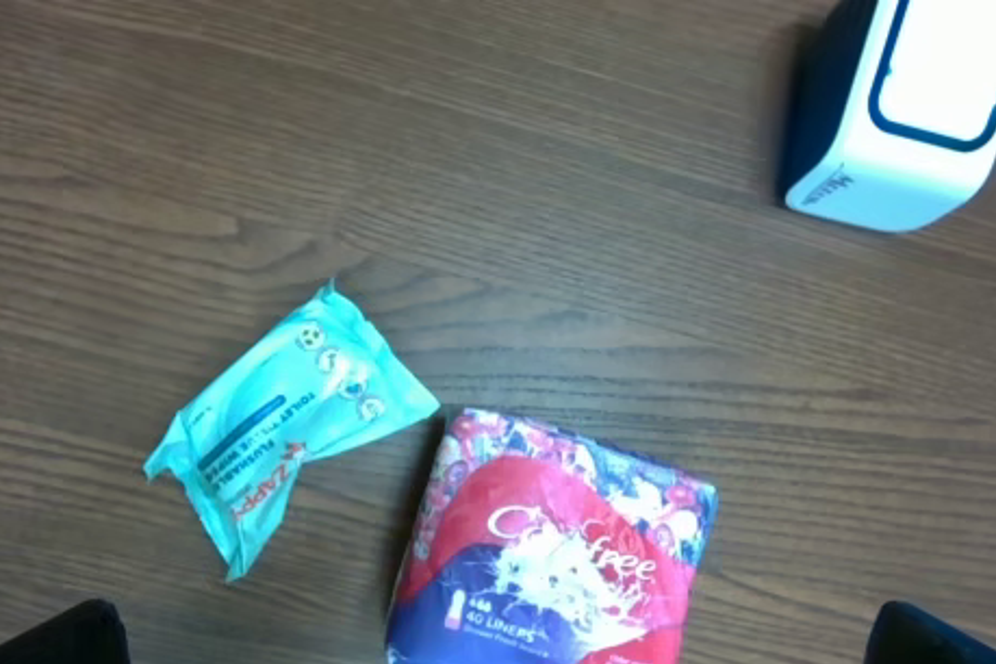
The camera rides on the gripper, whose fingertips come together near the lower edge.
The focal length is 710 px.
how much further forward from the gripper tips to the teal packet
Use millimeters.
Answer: 224
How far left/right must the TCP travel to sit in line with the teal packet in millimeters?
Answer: left 76
